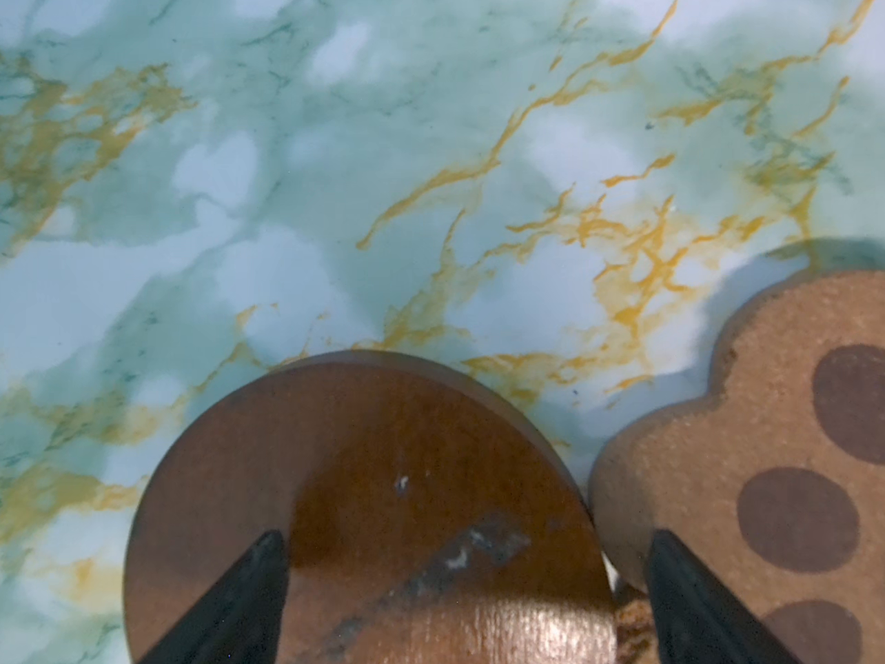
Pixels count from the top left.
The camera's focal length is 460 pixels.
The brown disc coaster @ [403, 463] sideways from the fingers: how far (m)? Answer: Roughly 0.011 m left for the brown disc coaster @ [403, 463].
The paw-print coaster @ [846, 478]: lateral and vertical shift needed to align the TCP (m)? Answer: Go 0.079 m right and 0.014 m up.
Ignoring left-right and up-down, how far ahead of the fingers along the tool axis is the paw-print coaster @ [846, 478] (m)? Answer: Approx. 0.006 m.
